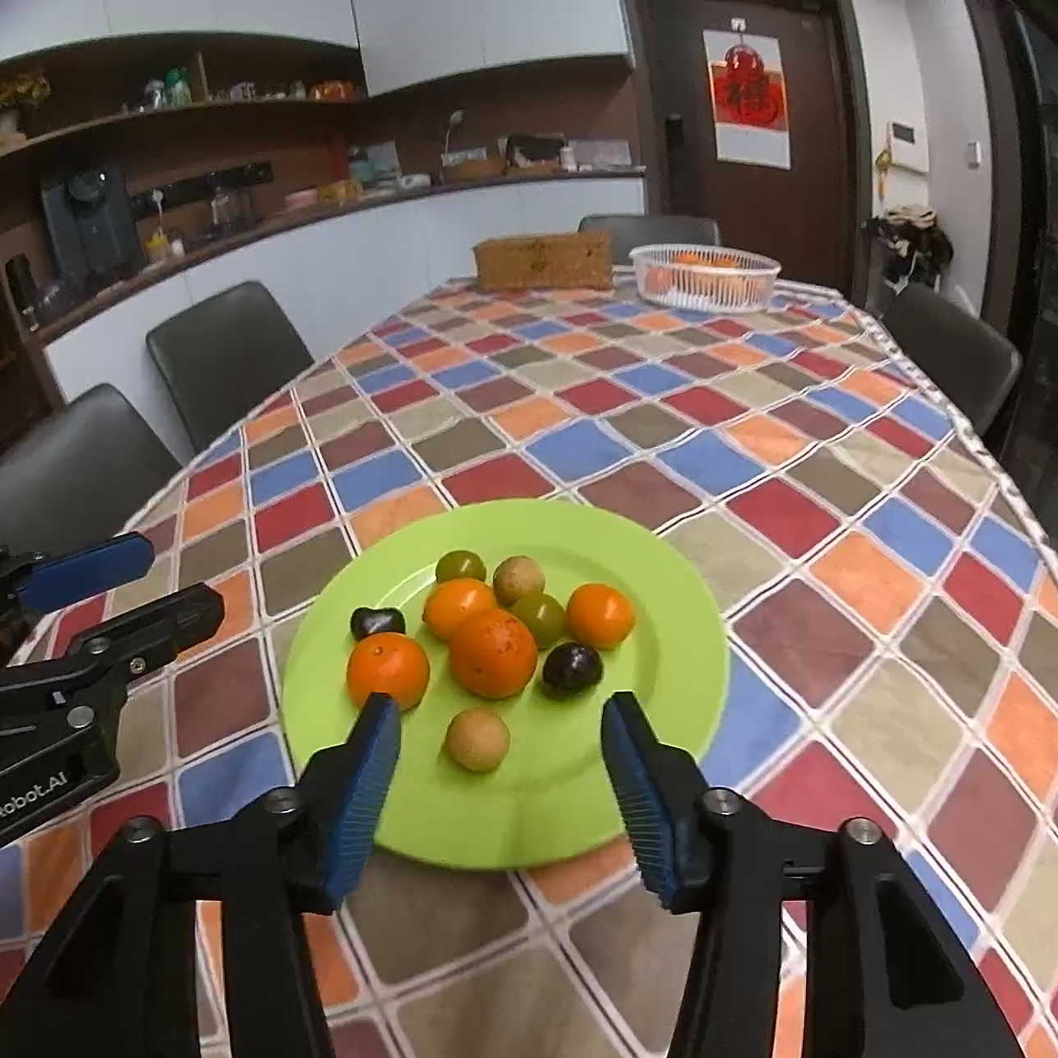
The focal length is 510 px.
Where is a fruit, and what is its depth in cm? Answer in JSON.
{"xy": [494, 651], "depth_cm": 21.9}
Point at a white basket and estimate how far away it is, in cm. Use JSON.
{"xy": [708, 277], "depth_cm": 64.7}
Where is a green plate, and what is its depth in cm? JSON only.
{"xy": [683, 651], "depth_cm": 22.8}
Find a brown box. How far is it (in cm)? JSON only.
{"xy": [545, 260], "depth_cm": 81.1}
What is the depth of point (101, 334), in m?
0.698
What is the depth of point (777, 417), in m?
0.411
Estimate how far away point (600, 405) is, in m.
0.454
